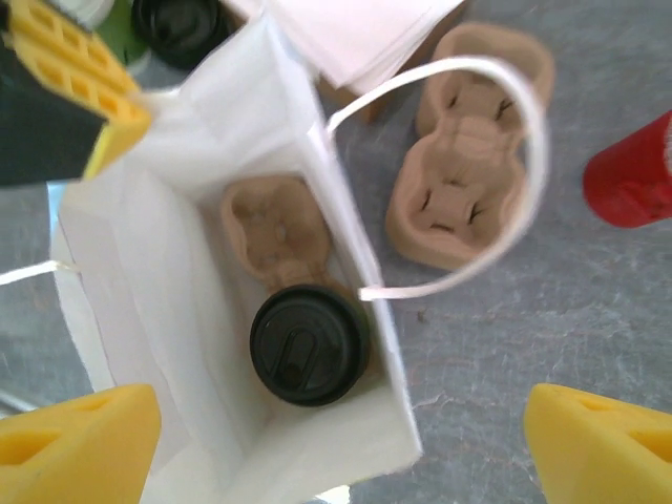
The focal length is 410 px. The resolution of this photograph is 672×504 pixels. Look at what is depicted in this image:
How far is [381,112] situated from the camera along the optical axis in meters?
0.461

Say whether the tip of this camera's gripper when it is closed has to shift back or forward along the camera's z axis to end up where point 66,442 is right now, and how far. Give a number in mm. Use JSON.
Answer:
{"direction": "back", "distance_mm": 27}

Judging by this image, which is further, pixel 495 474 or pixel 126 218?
pixel 495 474

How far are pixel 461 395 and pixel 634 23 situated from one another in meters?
0.466

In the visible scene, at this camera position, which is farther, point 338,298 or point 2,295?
point 2,295

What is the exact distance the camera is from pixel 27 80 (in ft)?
0.453

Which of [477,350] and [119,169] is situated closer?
[119,169]

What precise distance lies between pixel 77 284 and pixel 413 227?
24.7cm

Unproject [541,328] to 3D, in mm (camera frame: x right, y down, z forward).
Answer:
(210, 83, 426)

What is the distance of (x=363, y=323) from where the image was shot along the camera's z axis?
0.977 feet

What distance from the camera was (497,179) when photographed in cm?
36.4

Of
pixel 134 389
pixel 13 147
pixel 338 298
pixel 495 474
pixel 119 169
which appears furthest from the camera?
pixel 495 474

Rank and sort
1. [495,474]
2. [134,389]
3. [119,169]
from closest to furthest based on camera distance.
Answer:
[134,389] < [119,169] < [495,474]

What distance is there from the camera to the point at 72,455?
0.065m

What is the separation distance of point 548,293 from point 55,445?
452mm

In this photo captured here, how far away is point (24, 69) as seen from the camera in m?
0.139

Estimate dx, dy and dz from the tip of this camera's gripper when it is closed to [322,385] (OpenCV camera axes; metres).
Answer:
(-0.012, 0.060, 0.192)

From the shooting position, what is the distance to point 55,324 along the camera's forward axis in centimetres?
43.6

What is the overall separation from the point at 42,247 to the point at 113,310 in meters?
0.328

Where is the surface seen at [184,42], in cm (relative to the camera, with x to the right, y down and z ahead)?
(-16.7, -22.1, 43.6)

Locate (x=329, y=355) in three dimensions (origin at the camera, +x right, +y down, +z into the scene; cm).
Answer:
(-0.8, 7.5, 28.6)

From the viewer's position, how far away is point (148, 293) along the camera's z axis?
0.784 feet

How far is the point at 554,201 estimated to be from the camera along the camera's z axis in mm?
444

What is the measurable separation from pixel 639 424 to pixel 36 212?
55.2 cm

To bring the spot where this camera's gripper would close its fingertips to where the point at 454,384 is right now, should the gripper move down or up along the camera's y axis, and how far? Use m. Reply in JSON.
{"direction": "down", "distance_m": 0.105}

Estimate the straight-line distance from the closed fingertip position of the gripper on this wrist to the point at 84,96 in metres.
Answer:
0.156

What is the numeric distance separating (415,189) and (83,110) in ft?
0.820
